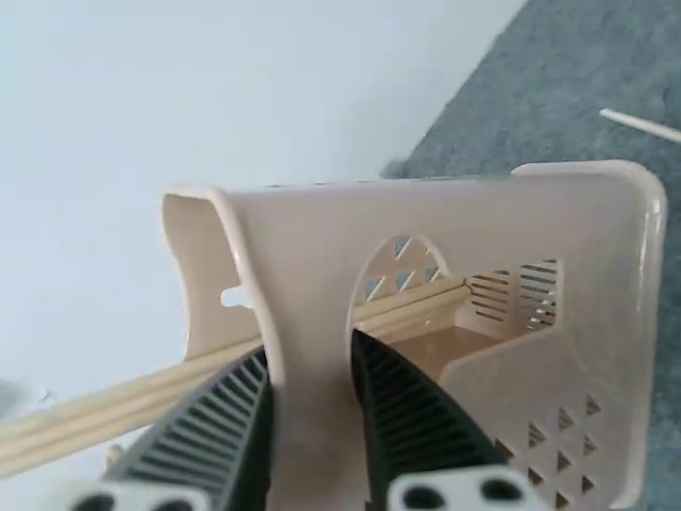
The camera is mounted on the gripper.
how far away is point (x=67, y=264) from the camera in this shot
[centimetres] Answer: 44 cm
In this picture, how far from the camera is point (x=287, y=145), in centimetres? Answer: 45 cm
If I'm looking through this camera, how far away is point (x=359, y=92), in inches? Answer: 18 in
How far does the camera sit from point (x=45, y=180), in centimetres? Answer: 39 cm
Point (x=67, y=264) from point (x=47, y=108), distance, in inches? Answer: 6 in
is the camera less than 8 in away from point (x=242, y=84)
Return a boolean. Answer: false
